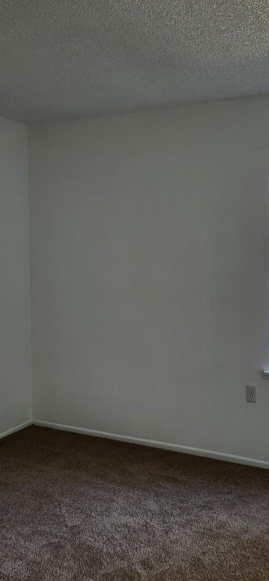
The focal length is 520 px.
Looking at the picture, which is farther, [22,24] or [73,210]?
[73,210]

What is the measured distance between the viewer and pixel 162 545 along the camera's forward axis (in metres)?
2.52

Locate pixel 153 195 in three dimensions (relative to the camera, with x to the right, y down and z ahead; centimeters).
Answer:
(13, -67, 358)

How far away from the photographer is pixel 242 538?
2.56 metres

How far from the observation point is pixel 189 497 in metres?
2.98

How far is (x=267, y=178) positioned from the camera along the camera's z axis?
3.22 m

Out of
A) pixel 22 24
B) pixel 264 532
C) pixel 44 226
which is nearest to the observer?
pixel 22 24

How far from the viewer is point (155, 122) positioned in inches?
139

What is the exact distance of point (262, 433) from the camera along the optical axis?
11.1 ft

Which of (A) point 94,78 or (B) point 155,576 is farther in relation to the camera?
(A) point 94,78

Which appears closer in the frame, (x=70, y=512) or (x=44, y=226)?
(x=70, y=512)

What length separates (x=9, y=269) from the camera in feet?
12.8

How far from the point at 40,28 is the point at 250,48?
3.24 feet

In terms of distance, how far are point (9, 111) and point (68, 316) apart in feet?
5.14

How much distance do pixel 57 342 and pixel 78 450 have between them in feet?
2.74

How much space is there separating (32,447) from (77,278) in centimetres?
125

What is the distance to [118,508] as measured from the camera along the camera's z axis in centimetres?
288

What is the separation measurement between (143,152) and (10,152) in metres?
1.04

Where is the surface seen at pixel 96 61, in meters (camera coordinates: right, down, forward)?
(-0.19, -1.17, 2.55)

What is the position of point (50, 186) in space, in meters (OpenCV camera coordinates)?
(-0.65, -0.81, 3.96)

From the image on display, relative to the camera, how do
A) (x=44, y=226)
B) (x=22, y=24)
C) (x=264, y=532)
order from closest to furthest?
(x=22, y=24) → (x=264, y=532) → (x=44, y=226)

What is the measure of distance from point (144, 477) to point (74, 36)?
8.25 ft

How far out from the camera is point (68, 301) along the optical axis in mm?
3960
